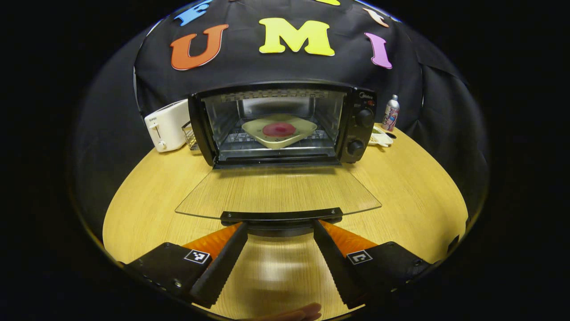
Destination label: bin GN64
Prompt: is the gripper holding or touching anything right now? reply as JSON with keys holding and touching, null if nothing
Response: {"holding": null, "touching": null}

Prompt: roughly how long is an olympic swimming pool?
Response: 50 metres

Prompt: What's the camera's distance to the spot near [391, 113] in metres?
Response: approximately 0.456 meters

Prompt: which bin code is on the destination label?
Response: The destination bin code is GN64.

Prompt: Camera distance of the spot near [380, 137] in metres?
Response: approximately 0.428 meters

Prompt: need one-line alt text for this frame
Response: A wrist-camera view of an open toaster oven with a plate inside, on a wooden table in front of a black cloth with colorful letters.

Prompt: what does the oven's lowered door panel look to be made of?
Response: It looks like clear glass, since the wood grain shows through it.

